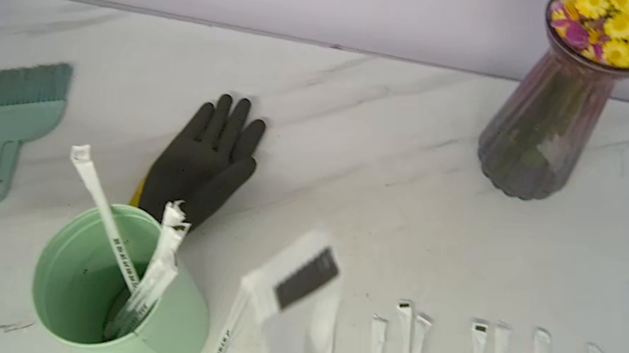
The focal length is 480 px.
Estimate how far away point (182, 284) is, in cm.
38.6
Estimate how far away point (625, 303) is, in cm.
48.5
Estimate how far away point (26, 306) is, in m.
0.503
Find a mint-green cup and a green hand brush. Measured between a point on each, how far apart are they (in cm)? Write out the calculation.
Mint-green cup: at (81, 294), depth ≈ 41.8 cm
Green hand brush: at (20, 109), depth ≈ 63.2 cm
Offset in the image plane ≈ 24.3 cm
Depth offset = 63.2 − 41.8 = 21.4 cm
Distance = √(offset in the image plane² + depth offset²) = √(24.3² + 21.4²) = 32.4 cm
